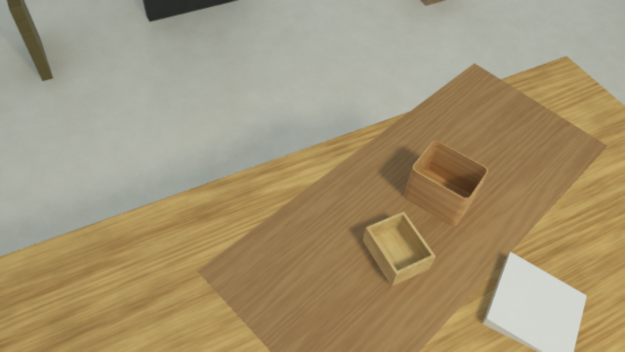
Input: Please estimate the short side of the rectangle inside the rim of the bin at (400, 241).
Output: Approx. 48 mm
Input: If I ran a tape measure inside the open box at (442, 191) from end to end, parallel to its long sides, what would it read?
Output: Approx. 77 mm
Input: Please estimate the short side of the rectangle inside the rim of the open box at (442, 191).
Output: Approx. 60 mm
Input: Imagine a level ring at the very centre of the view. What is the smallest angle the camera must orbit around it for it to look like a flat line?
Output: Approx. 53°
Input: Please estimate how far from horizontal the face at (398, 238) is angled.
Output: Approx. 1°
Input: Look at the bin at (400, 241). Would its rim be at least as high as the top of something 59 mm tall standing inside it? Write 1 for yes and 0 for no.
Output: 0
